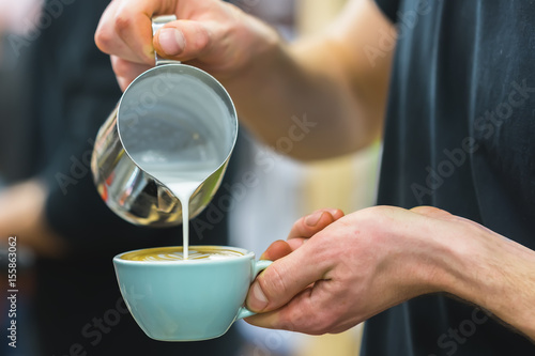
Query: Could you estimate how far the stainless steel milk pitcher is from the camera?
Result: About 68.4 centimetres.
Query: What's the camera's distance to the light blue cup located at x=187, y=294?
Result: About 58.1 centimetres.
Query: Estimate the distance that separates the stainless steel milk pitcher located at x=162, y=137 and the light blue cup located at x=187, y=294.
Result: About 15.1 centimetres.
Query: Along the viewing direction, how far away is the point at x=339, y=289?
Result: About 59.7 centimetres.
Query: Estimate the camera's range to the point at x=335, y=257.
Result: About 59.0 centimetres.
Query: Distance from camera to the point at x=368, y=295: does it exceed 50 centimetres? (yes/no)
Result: Yes.
